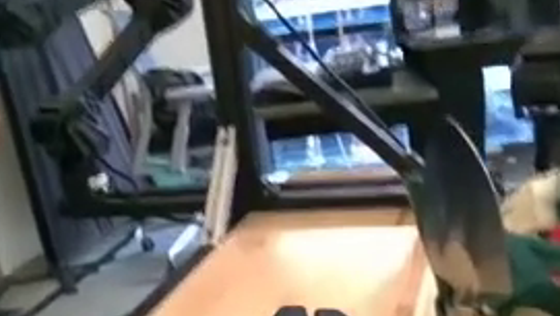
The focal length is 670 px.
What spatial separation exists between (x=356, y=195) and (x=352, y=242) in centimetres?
12.0

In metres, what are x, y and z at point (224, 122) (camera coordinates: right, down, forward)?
(-0.067, -0.040, 0.805)

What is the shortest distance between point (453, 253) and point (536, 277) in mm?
35

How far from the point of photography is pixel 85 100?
89.0 cm

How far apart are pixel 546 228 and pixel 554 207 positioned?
0.015 meters

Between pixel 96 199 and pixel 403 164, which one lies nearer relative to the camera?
pixel 403 164

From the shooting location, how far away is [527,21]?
50.3 cm

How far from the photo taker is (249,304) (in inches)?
22.39

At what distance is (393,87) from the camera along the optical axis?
1192mm

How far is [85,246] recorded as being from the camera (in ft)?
10.147

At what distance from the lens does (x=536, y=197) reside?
0.323 m

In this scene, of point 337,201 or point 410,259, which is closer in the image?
point 410,259

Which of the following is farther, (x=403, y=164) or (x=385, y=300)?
(x=403, y=164)

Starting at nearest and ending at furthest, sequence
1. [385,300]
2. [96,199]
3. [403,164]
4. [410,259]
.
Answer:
[385,300] → [410,259] → [403,164] → [96,199]

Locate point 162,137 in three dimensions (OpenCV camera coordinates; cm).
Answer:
(-49.2, -8.1, 278.7)

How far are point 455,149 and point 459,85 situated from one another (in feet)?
3.021

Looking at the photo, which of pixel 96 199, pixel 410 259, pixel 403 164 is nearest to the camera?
pixel 410 259

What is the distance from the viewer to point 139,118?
2801mm

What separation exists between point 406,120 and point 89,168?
56.2cm

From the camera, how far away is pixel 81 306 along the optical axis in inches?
102.31

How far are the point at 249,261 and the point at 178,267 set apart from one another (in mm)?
74

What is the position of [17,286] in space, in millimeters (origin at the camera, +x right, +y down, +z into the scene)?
(-1181, 577, 2920)

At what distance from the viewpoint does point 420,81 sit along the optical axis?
3.879 ft
